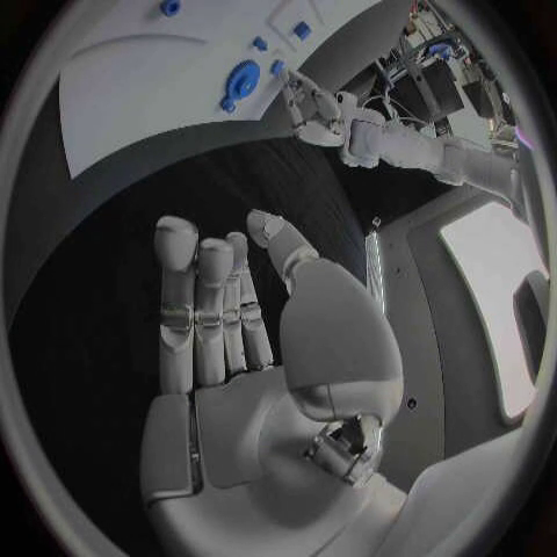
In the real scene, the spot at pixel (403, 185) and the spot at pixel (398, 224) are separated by 57 cm, point to point.
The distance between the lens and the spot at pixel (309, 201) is 137 cm.
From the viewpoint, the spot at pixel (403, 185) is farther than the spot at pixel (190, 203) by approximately 128 cm.
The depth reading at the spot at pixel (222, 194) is 74 cm.
